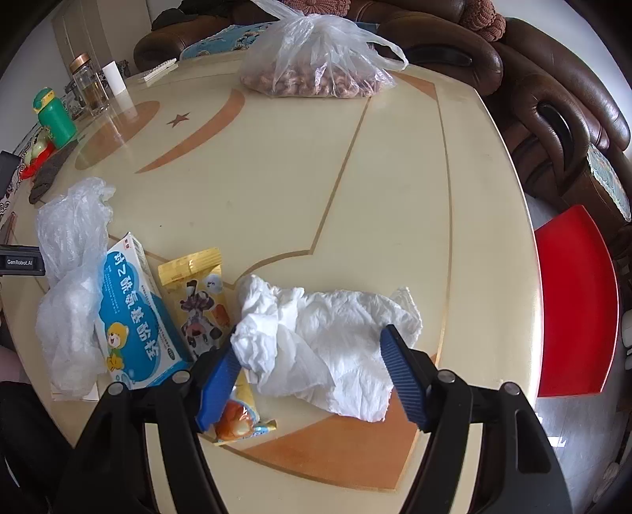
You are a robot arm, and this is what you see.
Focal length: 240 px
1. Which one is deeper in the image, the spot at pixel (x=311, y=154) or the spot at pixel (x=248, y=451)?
the spot at pixel (x=311, y=154)
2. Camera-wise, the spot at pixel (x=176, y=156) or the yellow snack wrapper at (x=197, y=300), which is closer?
the yellow snack wrapper at (x=197, y=300)
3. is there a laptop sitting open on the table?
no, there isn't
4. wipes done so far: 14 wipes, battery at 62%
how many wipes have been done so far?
14 wipes have been done so far.
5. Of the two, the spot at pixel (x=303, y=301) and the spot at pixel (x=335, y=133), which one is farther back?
the spot at pixel (x=335, y=133)
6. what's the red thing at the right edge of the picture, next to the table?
it looks like a red plastic stool or chair.
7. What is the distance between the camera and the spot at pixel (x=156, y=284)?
0.156 m
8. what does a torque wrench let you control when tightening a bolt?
how much turning force you apply
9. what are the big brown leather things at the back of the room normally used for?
sitting and relaxing on
